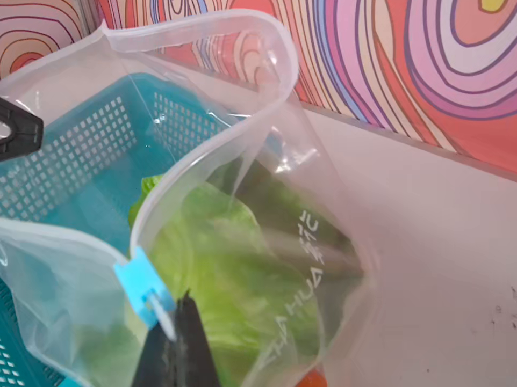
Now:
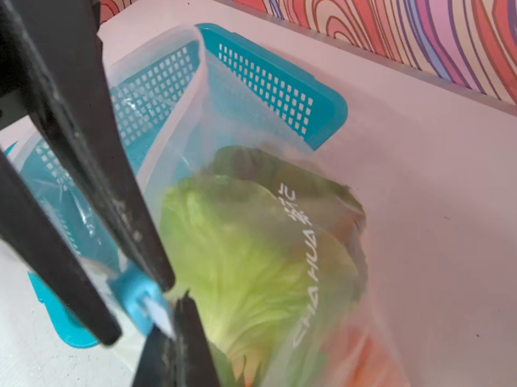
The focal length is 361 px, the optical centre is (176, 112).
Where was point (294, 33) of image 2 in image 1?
[225, 83]
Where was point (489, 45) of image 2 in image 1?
[395, 88]
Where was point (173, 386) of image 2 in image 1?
on the gripper
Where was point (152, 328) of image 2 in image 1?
on the gripper
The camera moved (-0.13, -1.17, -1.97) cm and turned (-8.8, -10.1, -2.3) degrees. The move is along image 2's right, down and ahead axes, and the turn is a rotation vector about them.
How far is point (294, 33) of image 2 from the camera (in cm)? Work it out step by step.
Match in image 1: (225, 83)
Lens distortion: small
Without the rotation = (225, 83) rotated by (8.8, 10.1, 2.3) degrees = (297, 27)
Parallax in y = 27 - 33 = -6 px, too small to triangulate
Depth by eye ~ 65.7 cm
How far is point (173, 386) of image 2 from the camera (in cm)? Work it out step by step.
Match in image 1: it moves with the camera, so can't triangulate
Depth by eye ~ 6.7 cm
